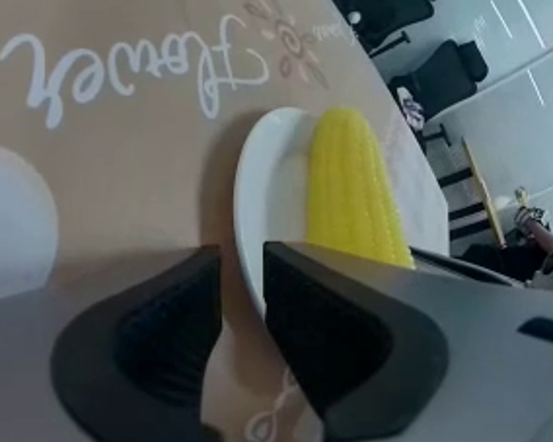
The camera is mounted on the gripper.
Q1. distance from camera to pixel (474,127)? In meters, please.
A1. 2.179 m.

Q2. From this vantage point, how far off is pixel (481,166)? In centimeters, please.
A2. The camera is 233.8 cm from pixel (481,166).

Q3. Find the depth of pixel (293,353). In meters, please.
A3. 0.104 m from the camera.

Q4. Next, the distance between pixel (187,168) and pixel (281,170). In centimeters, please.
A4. 5.1 cm or so.

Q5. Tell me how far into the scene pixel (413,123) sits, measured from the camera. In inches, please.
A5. It's about 76.6 in away.

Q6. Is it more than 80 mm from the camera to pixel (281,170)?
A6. yes

